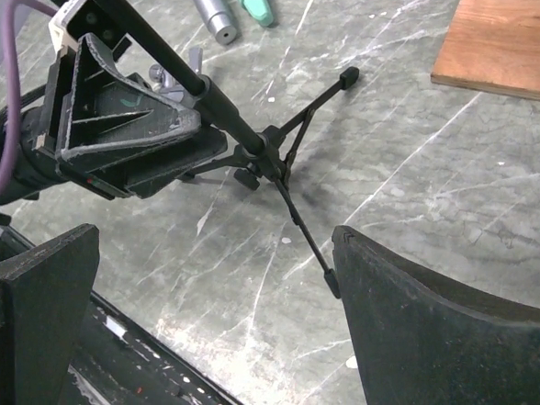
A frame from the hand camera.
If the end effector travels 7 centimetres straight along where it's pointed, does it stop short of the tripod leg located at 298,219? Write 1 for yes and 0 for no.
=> 1
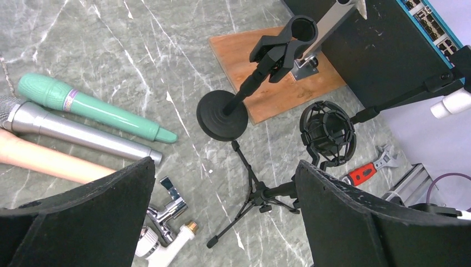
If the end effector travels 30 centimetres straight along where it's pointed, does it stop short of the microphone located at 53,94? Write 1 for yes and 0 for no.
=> 0
